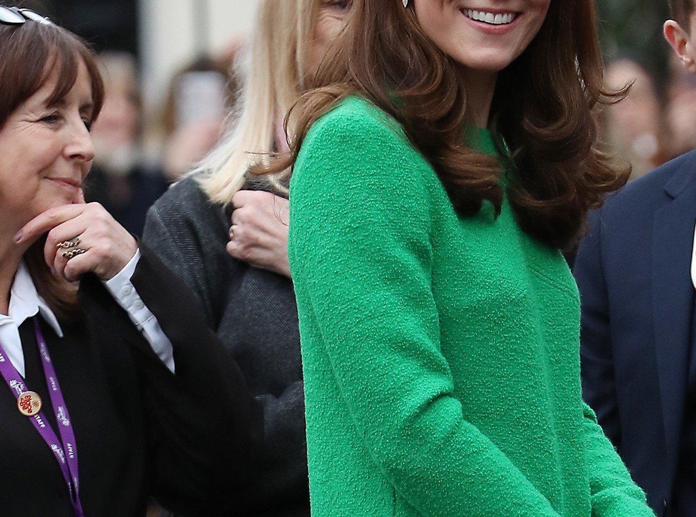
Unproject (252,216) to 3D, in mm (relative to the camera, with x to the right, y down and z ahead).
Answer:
(-183, -82, 6147)

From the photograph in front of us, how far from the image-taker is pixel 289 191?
5.67 meters

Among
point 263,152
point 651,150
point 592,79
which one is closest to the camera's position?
point 592,79

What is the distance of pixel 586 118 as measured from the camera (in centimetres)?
518

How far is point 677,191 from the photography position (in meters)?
6.49

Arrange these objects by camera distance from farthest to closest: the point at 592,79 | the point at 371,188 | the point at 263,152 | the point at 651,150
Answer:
1. the point at 651,150
2. the point at 263,152
3. the point at 592,79
4. the point at 371,188

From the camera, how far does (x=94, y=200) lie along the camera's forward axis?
6.00 m

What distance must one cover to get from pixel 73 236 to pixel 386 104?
3.47ft

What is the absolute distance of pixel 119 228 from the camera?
5.58 meters

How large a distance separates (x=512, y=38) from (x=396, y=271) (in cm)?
60

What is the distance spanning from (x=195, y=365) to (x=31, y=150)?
18.8 inches

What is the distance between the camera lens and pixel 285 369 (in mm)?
6148

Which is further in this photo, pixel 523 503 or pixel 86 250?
pixel 86 250

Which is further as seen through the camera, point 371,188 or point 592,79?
point 592,79

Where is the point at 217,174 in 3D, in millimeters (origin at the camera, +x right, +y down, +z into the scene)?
(-263, -169, 6407)

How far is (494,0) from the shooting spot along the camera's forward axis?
4741mm

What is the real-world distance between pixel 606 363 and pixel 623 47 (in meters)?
10.3

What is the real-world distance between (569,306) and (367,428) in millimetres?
685

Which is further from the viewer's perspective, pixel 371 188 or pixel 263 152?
pixel 263 152

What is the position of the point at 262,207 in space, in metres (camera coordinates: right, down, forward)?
(-0.16, -0.10, 6.17)

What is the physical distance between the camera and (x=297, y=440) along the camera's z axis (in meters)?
5.89

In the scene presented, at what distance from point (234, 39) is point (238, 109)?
6645mm

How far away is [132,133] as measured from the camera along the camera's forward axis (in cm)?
1470
